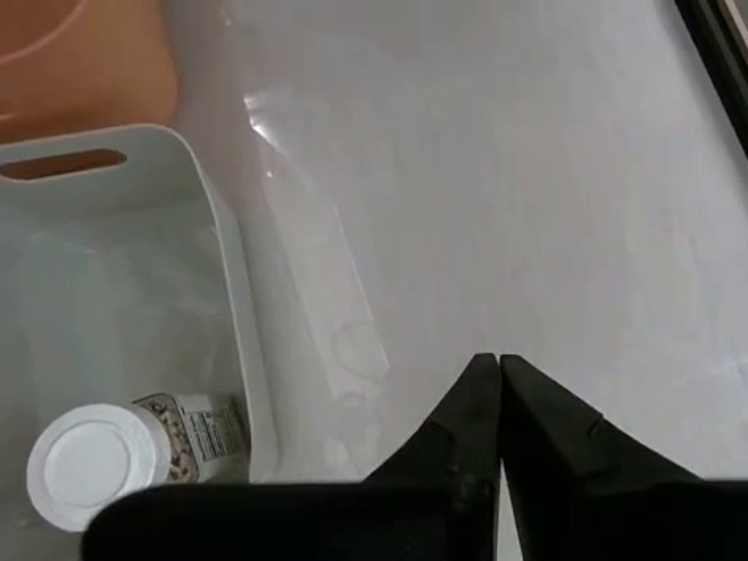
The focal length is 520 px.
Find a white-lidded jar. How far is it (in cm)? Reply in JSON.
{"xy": [115, 450], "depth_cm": 18.5}
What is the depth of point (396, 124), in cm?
33.9
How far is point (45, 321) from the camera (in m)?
0.292
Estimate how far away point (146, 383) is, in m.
0.293
